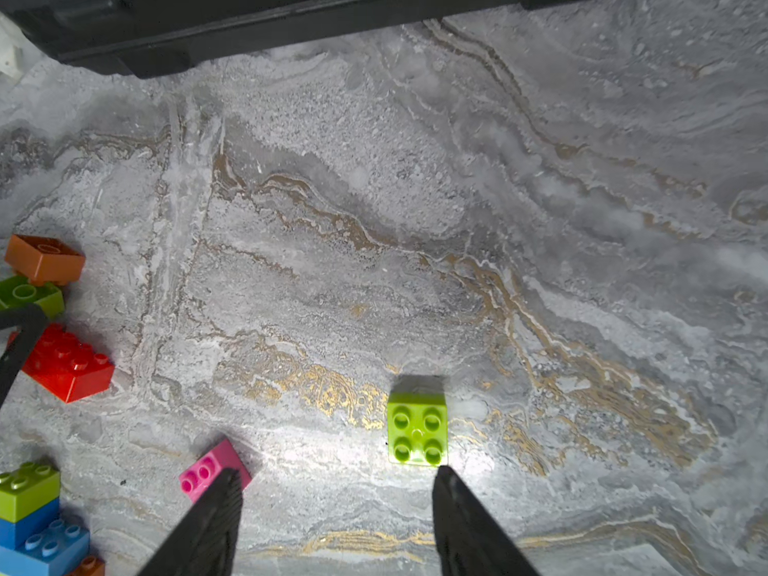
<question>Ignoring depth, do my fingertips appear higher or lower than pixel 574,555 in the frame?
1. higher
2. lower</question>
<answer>1</answer>
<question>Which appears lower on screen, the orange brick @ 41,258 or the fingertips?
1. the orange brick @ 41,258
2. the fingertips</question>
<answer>2</answer>
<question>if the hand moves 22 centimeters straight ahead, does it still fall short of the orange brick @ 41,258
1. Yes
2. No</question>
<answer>2</answer>
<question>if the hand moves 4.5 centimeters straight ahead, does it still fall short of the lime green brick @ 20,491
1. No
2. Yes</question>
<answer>2</answer>
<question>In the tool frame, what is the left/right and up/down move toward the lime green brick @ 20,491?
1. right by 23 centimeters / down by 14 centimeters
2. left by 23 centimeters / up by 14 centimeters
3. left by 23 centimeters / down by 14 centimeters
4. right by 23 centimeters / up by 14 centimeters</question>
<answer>3</answer>
